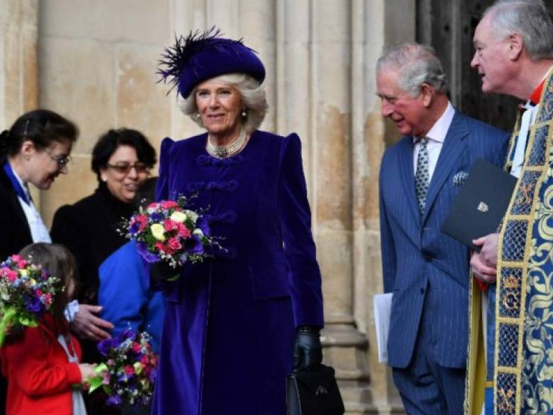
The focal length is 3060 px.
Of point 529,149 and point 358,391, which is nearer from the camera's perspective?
point 529,149

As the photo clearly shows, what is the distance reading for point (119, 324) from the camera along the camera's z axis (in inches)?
499

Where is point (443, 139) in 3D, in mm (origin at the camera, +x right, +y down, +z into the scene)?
(652, -266, 11930)

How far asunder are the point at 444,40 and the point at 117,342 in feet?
16.9

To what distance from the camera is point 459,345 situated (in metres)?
11.3

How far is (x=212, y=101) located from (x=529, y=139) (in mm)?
1677

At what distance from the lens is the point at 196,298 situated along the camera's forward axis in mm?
11180

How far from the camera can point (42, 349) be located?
39.9ft

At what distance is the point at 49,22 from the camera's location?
1597 centimetres

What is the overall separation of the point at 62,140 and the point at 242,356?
2.58 metres

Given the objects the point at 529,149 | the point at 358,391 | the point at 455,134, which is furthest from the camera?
the point at 358,391

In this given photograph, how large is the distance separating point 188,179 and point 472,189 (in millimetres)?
1545

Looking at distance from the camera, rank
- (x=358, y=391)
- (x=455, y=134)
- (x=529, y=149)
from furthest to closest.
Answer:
(x=358, y=391) > (x=455, y=134) > (x=529, y=149)

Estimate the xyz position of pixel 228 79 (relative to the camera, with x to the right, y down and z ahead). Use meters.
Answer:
(-0.18, -0.47, 11.30)

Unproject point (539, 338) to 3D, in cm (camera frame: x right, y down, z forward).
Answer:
(82, 41, 952)

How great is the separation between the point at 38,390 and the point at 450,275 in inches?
67.6

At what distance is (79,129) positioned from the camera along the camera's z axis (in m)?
16.0

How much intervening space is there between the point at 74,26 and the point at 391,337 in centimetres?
481

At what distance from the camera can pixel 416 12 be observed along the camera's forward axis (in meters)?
16.7

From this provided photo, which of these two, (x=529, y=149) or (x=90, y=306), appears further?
(x=90, y=306)

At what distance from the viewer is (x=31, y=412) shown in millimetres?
12023

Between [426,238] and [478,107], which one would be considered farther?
[478,107]

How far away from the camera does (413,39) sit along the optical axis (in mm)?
16438
